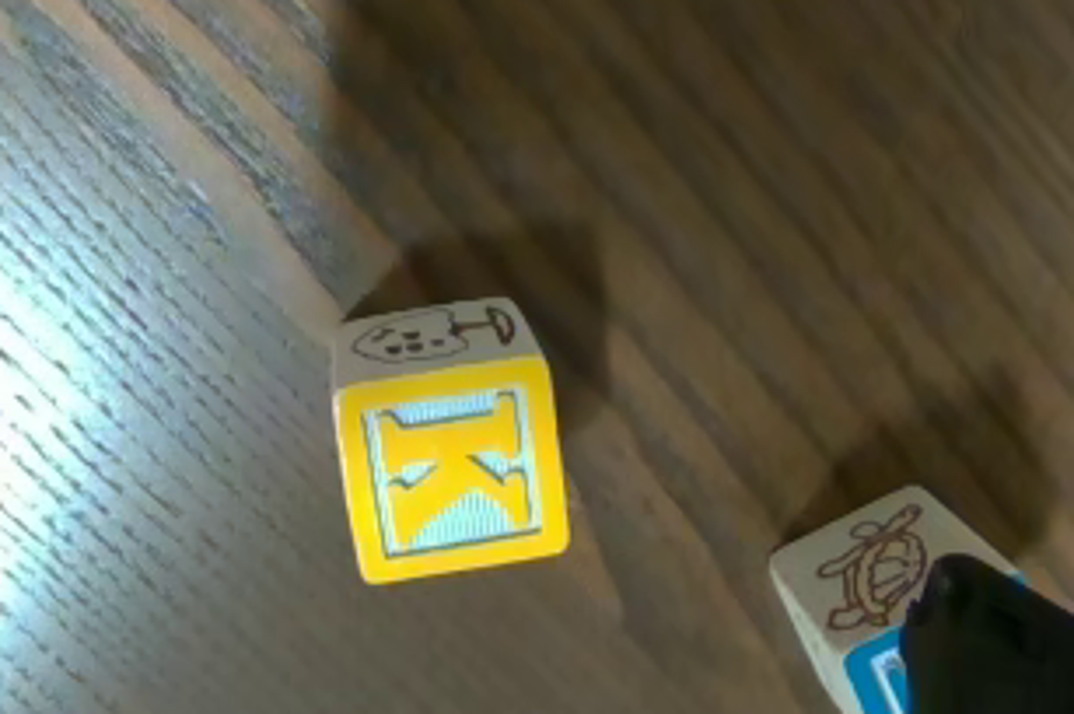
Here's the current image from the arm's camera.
Not the length, the width: how wide is the wooden cube near (446, 407)?
Answer:
around 0.029 meters
How far away from the viewer does the white cube near (848, 572) sit?
Answer:
around 0.183 meters
At what distance from the camera does the wooden cube near (446, 407) appear?
Answer:
around 0.154 meters
